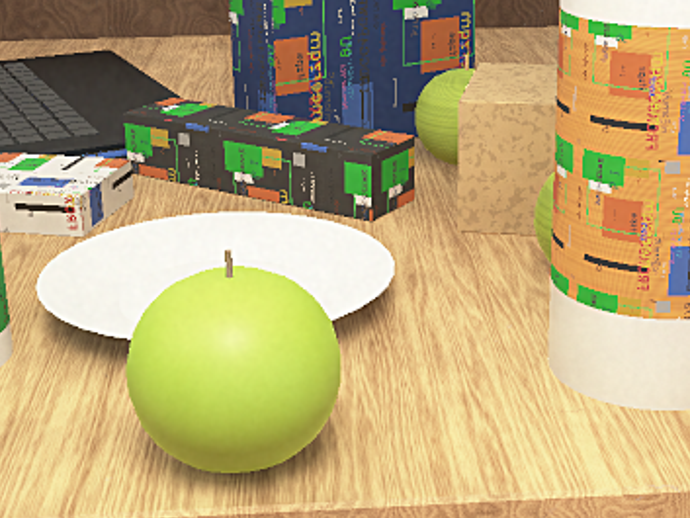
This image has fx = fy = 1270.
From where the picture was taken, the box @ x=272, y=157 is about 758 millimeters away.
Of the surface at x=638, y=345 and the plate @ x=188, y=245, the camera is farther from the plate @ x=188, y=245.
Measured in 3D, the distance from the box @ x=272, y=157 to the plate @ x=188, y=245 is 106 millimeters.
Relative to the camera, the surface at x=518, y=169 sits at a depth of 691 millimeters.
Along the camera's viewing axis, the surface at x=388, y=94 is 874 millimeters out.
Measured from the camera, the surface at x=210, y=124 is 786 millimeters away.
